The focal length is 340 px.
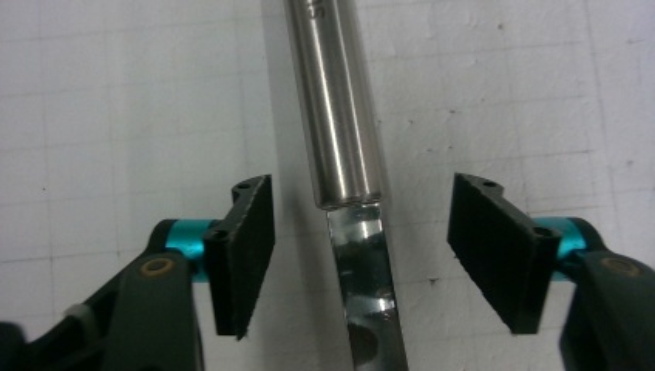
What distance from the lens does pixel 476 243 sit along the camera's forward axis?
0.082m

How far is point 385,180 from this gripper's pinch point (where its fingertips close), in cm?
1.4

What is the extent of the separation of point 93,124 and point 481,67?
139 millimetres

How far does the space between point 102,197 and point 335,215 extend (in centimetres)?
8.3

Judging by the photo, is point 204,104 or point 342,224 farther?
point 204,104

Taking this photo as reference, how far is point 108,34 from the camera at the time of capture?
4.70 inches

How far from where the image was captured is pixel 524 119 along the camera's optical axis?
0.117m

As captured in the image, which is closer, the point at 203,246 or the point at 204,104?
the point at 203,246

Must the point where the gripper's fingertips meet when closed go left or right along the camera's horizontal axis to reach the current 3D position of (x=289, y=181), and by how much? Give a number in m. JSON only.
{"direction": "left", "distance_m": 0.022}

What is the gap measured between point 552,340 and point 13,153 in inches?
7.75

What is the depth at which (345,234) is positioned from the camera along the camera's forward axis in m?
0.097

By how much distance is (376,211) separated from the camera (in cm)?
9.8

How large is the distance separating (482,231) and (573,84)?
79 mm

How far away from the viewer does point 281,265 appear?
0.375 feet

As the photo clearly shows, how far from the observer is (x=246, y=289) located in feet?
0.234

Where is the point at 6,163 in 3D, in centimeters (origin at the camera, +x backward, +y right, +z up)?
(-11.7, -11.2, 0.8)

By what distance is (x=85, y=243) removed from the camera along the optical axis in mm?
115

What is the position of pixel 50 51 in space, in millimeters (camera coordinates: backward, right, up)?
(-119, -99, 48)

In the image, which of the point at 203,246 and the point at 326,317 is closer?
the point at 203,246

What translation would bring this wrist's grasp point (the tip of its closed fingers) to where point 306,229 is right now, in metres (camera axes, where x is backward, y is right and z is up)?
(-0.003, -0.016, -0.009)

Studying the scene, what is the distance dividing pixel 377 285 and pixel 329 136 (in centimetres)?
4.5

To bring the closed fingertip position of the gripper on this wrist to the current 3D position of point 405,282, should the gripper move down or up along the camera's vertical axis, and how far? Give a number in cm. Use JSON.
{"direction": "down", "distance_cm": 2.7}

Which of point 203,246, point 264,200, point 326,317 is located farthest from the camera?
point 326,317

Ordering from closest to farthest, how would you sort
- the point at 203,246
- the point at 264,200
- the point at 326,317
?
the point at 203,246, the point at 264,200, the point at 326,317

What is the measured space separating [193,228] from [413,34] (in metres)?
0.098

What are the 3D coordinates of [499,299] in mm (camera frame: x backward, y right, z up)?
(-75, 39, -26)

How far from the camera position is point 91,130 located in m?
0.117
